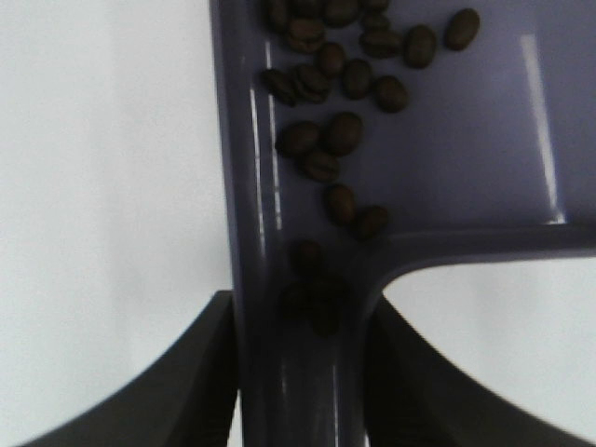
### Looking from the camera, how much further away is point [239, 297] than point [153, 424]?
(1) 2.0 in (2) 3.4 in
(1)

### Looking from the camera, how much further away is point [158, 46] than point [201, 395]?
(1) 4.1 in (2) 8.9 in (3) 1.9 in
(1)

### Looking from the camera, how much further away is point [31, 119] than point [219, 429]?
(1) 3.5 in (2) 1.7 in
(1)

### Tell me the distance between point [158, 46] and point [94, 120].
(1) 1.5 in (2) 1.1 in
(1)

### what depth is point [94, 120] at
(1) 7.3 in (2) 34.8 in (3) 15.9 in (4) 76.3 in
(1)

